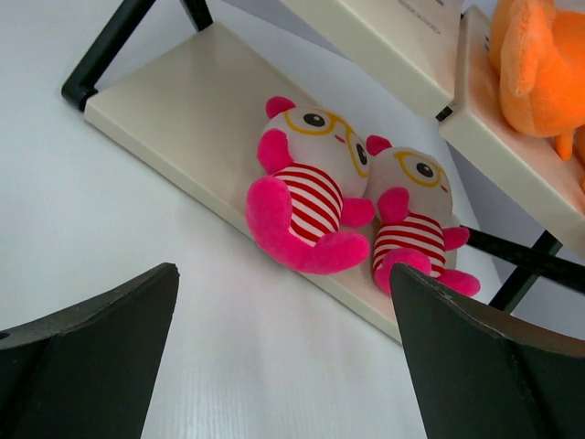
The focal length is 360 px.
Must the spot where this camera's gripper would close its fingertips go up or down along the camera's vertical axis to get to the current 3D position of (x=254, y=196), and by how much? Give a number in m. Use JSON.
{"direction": "up", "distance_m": 0.041}

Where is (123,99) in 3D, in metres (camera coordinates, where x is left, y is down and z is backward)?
(0.162, -0.118, -0.341)

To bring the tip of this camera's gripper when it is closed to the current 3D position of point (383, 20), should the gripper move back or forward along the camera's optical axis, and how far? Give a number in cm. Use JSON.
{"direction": "forward", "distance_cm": 6.2}

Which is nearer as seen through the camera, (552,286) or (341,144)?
(341,144)

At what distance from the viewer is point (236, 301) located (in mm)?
331

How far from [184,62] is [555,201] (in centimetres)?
38.1

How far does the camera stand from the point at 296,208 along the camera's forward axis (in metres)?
0.31

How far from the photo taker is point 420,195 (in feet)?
1.27

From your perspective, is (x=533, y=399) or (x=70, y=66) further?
(x=70, y=66)

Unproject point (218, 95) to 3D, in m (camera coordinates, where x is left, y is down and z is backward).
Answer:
(0.084, -0.145, -0.407)

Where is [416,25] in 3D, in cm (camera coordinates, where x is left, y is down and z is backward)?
(-8.5, -13.5, -24.2)

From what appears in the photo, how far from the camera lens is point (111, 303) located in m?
0.10

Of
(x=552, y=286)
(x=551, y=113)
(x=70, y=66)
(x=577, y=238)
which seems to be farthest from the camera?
(x=552, y=286)

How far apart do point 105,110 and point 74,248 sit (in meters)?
0.13

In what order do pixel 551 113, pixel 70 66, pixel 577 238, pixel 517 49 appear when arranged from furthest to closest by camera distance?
1. pixel 70 66
2. pixel 577 238
3. pixel 551 113
4. pixel 517 49

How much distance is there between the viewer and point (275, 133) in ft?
1.07

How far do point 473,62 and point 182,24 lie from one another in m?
0.38

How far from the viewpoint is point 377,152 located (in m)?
0.43

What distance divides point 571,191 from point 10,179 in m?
0.42

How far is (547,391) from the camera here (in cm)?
6.0

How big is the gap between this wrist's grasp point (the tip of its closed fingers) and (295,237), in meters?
0.15

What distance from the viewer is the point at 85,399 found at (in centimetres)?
8.2

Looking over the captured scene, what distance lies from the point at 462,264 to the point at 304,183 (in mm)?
353

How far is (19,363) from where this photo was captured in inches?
2.46

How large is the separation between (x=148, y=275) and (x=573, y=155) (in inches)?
13.61

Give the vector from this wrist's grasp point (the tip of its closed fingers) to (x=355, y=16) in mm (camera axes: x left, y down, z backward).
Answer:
(-38, -133, -45)

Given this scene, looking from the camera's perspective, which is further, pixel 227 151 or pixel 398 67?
pixel 227 151
